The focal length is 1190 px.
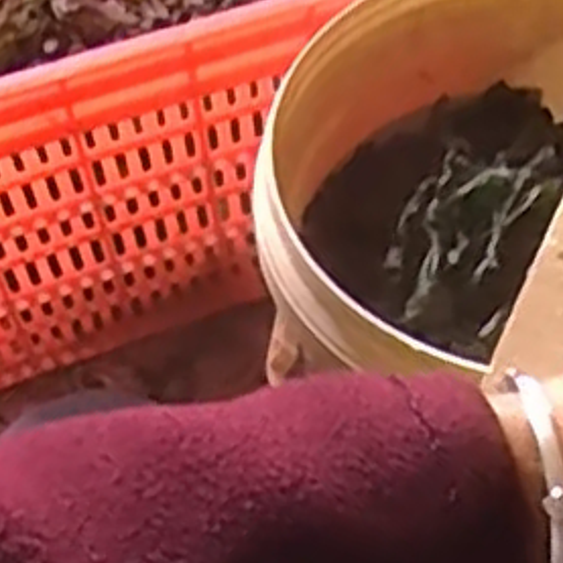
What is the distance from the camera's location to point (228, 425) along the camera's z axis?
28.0 cm

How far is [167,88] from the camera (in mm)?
770

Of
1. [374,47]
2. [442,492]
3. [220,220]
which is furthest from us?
[220,220]

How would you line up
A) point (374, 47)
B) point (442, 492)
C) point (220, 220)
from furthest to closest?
point (220, 220)
point (374, 47)
point (442, 492)

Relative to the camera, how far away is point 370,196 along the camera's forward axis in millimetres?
702

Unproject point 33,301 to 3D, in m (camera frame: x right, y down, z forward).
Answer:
(-0.184, 0.015, 0.883)

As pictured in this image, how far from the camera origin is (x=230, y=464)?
27.0 centimetres

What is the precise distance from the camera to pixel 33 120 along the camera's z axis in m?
0.745

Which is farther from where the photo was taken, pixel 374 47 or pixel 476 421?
pixel 374 47

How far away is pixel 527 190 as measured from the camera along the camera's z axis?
2.158 ft

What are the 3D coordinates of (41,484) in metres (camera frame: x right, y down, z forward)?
(-0.056, 0.048, 0.278)

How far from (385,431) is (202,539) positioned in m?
0.048

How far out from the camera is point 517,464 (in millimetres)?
265

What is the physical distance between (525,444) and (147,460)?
0.286 feet

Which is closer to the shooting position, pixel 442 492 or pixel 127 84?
pixel 442 492

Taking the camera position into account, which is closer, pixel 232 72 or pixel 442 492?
pixel 442 492

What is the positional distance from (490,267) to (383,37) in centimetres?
17.2

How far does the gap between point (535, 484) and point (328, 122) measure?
1.657 ft

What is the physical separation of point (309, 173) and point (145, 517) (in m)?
0.485

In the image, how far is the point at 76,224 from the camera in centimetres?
84.1

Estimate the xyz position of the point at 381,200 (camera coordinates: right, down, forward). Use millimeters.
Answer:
(58, -47, 691)

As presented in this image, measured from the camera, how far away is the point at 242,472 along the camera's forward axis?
267mm

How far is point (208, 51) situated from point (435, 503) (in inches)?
21.00
